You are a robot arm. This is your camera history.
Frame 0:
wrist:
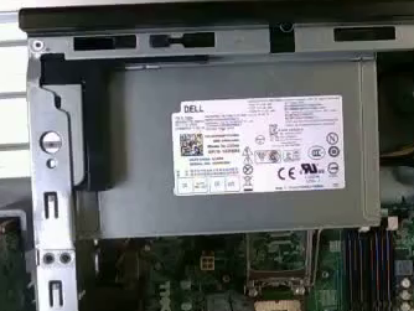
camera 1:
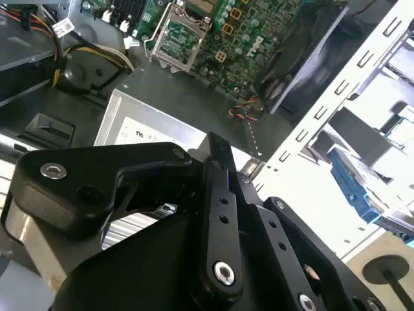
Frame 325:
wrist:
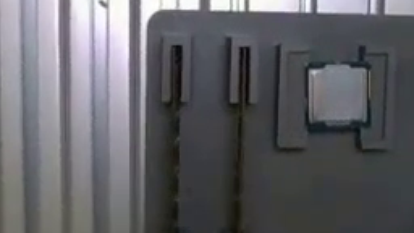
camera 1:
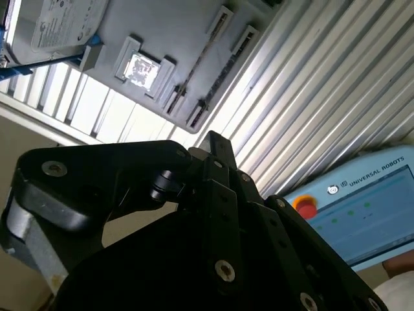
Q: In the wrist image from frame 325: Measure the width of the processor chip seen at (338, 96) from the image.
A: roughly 34 millimetres
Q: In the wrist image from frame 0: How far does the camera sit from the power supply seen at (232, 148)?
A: 222 millimetres or so.
